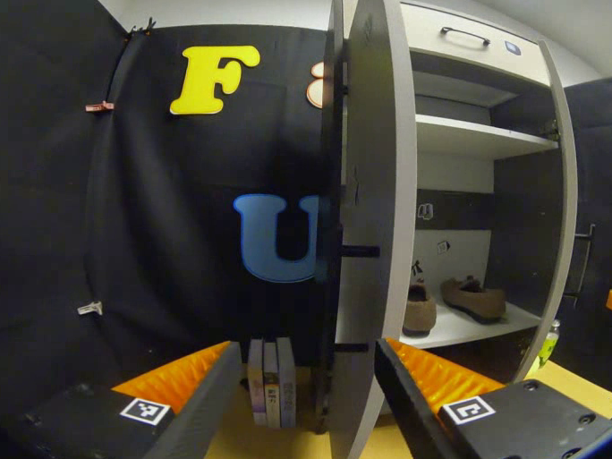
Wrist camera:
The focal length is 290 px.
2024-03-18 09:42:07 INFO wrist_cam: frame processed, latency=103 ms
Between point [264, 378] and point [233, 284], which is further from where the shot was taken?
point [233, 284]
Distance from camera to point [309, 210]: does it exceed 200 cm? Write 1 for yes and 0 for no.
0
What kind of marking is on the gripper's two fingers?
Black-and-white square code markers
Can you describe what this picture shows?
A gripper faces an open cabinet with a pair of shoes inside, next to a dark cloth backdrop with colourful cut-outs on it.
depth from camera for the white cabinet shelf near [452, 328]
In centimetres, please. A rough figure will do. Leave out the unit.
52
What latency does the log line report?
The log line reports a latency of 103 ms.
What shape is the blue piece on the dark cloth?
It is shaped like the letter U.
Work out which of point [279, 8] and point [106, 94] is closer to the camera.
point [106, 94]
